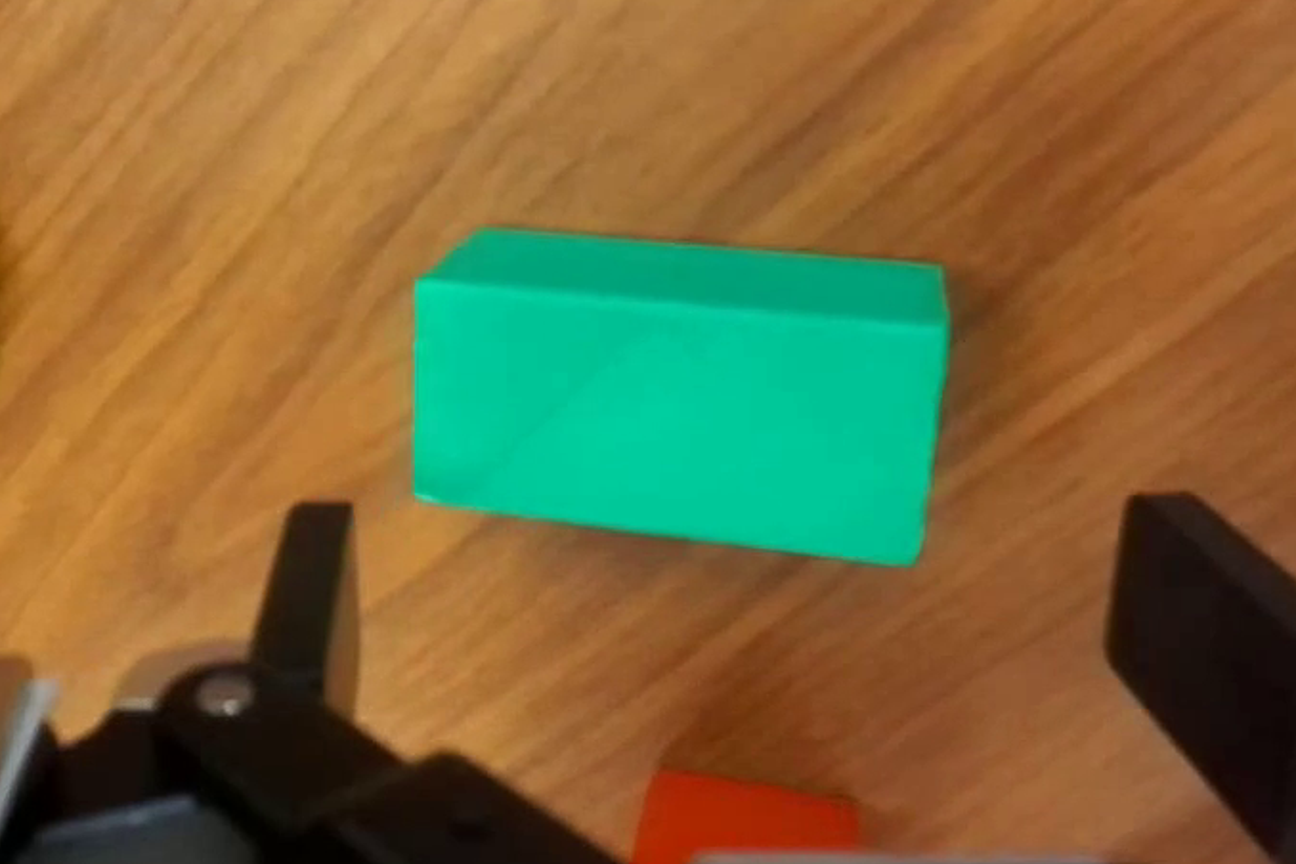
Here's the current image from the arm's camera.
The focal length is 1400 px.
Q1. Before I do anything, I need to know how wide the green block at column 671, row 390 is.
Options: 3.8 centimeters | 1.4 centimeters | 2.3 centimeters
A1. 3.8 centimeters

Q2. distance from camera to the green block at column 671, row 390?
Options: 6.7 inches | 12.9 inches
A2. 6.7 inches

